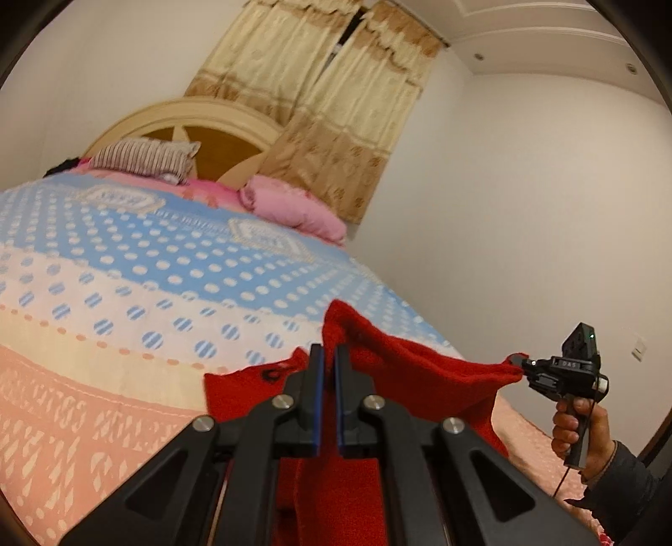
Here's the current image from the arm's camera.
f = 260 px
Prompt: Let me know whether the striped brown-and-white pillow at (x=145, y=160) is farther from the camera than 60 inches. True or false?
Response: False

Prompt: So how far away from us is the plain pink quilt at (x=294, y=206) in this picture? In inches, please.
Response: 44.5

Prompt: The bed at (x=168, y=294) is it farther from camera than the spot at pixel (x=265, y=318)? True or false?
Response: False

Prompt: How far away does the spot at pixel (x=303, y=308) sit from the point where this was shot? In inches, please.
Response: 20.1

Prompt: Which object has the greater depth, the spot at pixel (x=242, y=113) or the spot at pixel (x=445, y=198)?
Response: spot at pixel (x=445, y=198)

